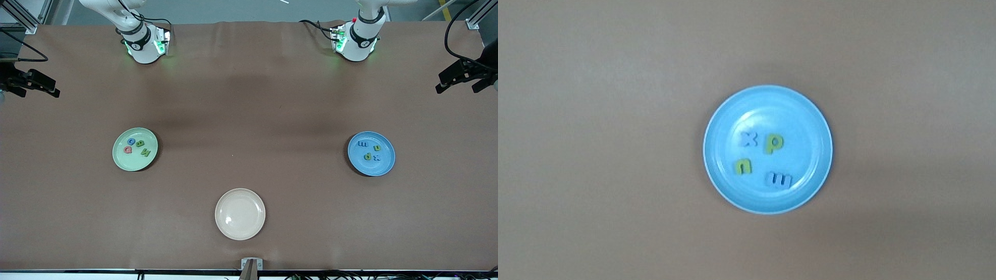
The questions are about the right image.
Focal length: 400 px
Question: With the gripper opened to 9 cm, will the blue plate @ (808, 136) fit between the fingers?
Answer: No

